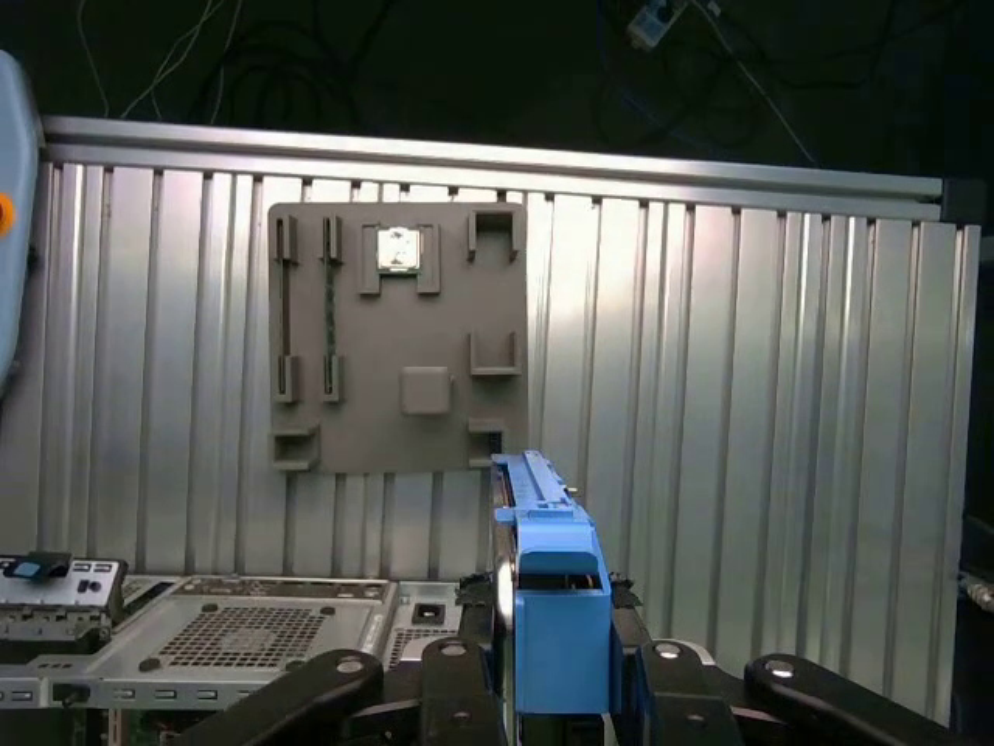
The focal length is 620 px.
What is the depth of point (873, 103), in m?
1.347
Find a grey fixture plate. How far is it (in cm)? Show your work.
Position in the image: (398, 314)
Endpoints: (398, 204), (398, 471)
Size in pixels = 471 - 204 = 267 px
Real size ≈ 21.5 cm
Distance = focal length · real size / size in pixels = 620 · 21.5 / 267 = 49.9 cm
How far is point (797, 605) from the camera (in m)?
0.520
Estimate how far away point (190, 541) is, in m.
0.499
